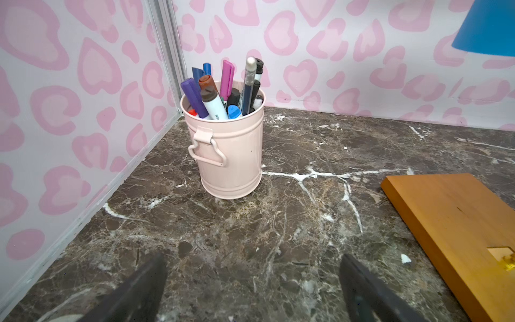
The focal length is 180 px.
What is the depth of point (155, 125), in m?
0.414
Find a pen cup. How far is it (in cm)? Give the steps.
Pixel: (226, 148)
Opposite edges: (188, 149), (262, 142)
Size in the image = √((262 − 188)² + (149 − 142)²) = 74 px
Physical size ≈ 8.4 cm
Depth = focal length × physical size ÷ size in the image = 180 × 8.4 ÷ 74 = 20.4 cm
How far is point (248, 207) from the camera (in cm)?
23.6
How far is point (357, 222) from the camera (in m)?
0.220
